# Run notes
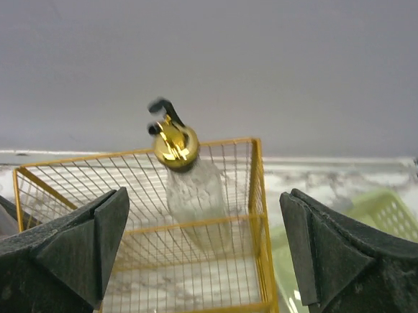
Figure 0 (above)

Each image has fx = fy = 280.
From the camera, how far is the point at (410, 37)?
about 305 mm

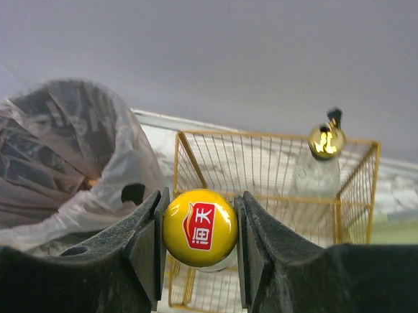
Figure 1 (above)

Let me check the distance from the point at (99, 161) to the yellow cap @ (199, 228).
about 496 mm

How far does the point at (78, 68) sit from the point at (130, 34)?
about 226 mm

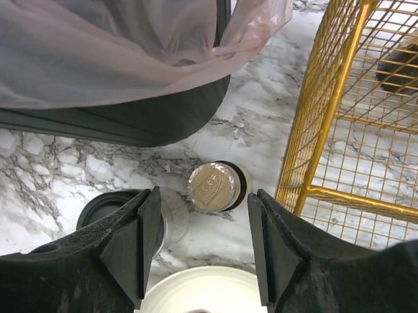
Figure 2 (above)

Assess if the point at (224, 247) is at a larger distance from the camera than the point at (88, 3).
yes

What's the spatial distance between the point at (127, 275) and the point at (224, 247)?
about 219 mm

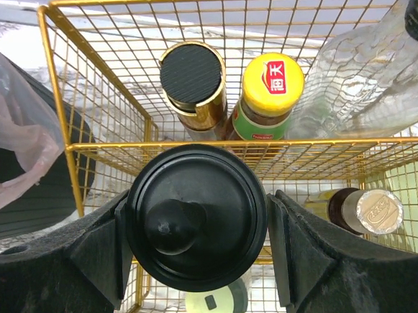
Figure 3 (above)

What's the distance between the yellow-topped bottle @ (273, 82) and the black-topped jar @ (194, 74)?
about 50 mm

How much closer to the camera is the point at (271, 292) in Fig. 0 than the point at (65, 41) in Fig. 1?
260 mm

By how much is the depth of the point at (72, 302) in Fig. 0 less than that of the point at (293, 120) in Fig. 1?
452 mm

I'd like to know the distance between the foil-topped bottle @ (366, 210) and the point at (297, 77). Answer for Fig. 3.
about 92 mm

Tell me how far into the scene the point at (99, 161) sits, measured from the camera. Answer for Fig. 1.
about 560 mm

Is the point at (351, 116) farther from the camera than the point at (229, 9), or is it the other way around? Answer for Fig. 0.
the point at (351, 116)

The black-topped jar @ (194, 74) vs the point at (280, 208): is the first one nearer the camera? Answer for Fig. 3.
no

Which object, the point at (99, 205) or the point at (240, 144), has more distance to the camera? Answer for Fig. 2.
the point at (240, 144)

